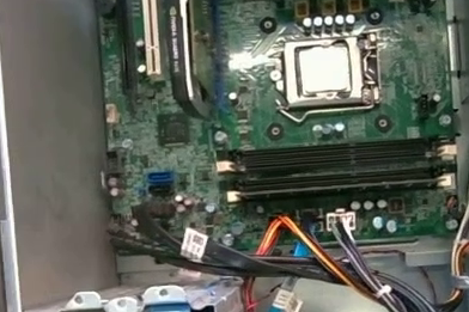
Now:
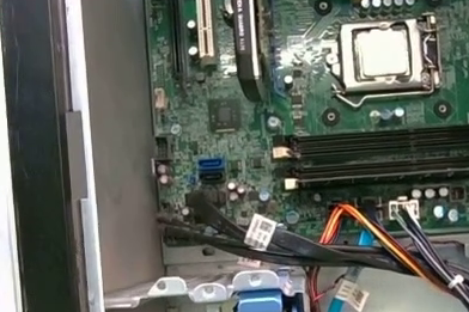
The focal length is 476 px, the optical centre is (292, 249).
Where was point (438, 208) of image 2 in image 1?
[377, 219]
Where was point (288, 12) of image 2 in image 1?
[235, 31]
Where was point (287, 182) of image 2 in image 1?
[230, 195]
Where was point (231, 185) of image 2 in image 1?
[178, 198]
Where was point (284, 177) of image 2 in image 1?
[227, 190]
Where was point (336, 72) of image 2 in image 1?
[280, 88]
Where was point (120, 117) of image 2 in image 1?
[64, 135]
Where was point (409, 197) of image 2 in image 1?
[347, 209]
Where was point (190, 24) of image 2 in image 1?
[139, 43]
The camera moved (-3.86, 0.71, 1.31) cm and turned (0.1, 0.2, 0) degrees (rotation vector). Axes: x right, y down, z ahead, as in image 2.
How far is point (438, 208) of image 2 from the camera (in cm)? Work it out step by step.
Same point in image 1: (377, 219)
Lens distortion: small
Without the rotation = (377, 219) rotated by (-0.1, -0.2, 0) degrees = (375, 220)
Disparity in x = 375 - 438 = -63 px
Pixels from centre = 375 - 292 = 83 px
Depth = (focal length × move right - pixels from centre × move ahead) / disparity = (476 × (-3.86) - 83 × 1.31) / (-63) = (-1837.36 - 108.73) / (-63) = -1946.09 / (-63) = 30.9 cm
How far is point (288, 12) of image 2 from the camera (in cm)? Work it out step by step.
Same point in image 1: (235, 31)
Lens distortion: small
Without the rotation = (235, 31) rotated by (-0.1, -0.2, 0) degrees = (233, 32)
Disparity in x = 233 - 288 = -55 px
Pixels from centre = 233 - 292 = -59 px
Depth = (focal length × move right - pixels from centre × move ahead) / disparity = (476 × (-3.86) - (-59) × 1.31) / (-55) = (-1837.36 - (-77.29)) / (-55) = -1760.07 / (-55) = 32.0 cm
